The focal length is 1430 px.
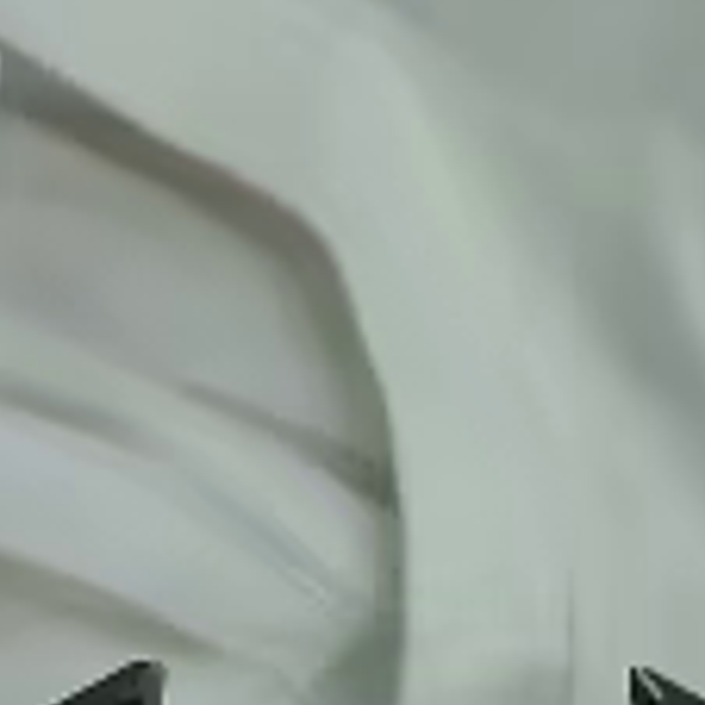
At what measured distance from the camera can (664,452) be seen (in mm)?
276

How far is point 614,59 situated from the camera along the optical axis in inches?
10.40

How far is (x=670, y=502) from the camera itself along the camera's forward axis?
0.912 feet

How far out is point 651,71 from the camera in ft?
0.868

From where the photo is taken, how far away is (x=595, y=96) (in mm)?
265

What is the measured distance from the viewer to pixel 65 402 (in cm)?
24.9

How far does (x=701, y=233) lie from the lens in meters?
0.270

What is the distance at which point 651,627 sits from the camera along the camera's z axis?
0.917 feet
